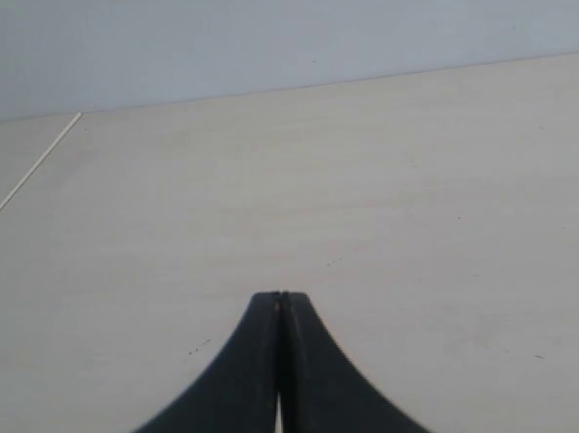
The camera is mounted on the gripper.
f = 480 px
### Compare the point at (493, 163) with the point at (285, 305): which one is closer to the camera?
point at (285, 305)

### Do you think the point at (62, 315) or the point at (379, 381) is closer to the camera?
point at (379, 381)

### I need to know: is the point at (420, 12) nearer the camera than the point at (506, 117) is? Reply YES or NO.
NO

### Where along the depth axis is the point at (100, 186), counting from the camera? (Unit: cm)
52.7

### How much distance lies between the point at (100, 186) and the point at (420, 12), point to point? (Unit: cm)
43.3

